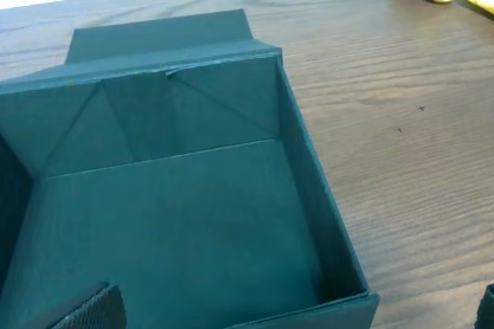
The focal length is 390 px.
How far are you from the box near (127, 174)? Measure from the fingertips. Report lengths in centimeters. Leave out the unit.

24.0

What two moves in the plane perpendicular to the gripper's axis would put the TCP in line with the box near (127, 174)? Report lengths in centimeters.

13.1 left, 6.3 down

